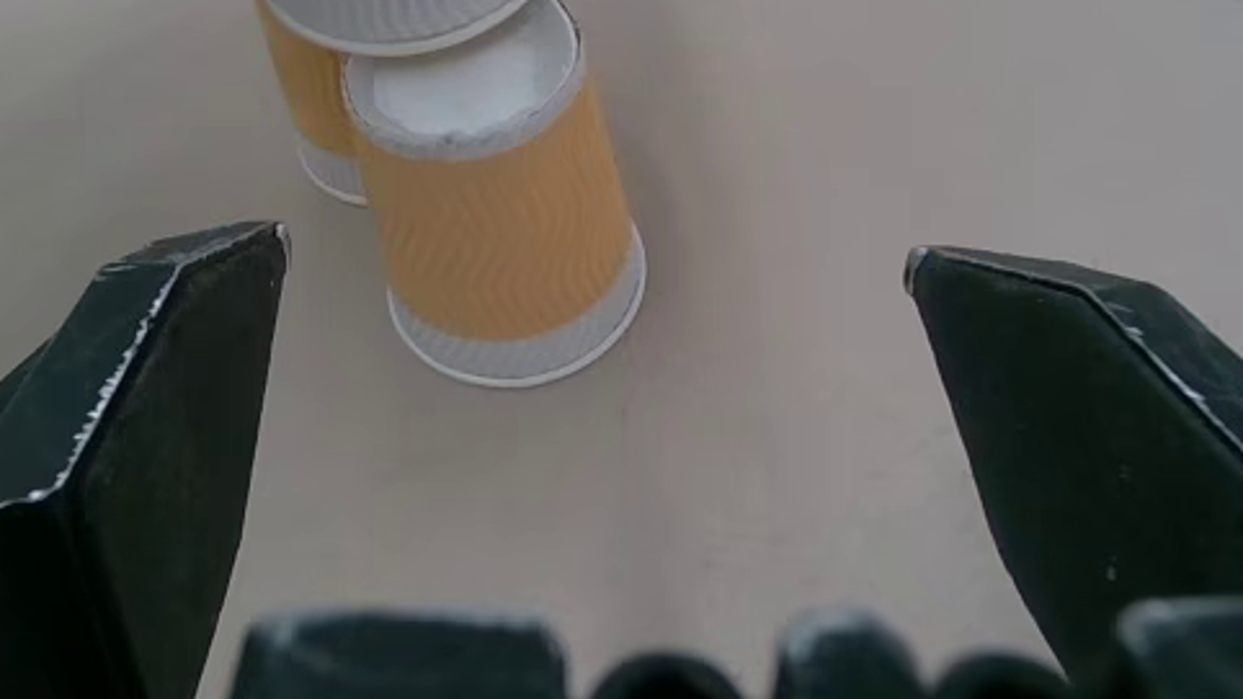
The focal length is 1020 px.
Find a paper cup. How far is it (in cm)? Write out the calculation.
Location: (514, 246)
Edge pixels: (382, 237), (614, 167)
Apparent size = sqrt((614 - 382)^2 + (237 - 167)^2) = 242 px
Physical size ≈ 5.6 cm
Depth = focal length * physical size / apparent size = 1020 * 5.6 / 242 = 23.6 cm
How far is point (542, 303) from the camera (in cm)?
24.0
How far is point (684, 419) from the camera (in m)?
0.253
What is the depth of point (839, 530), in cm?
23.2
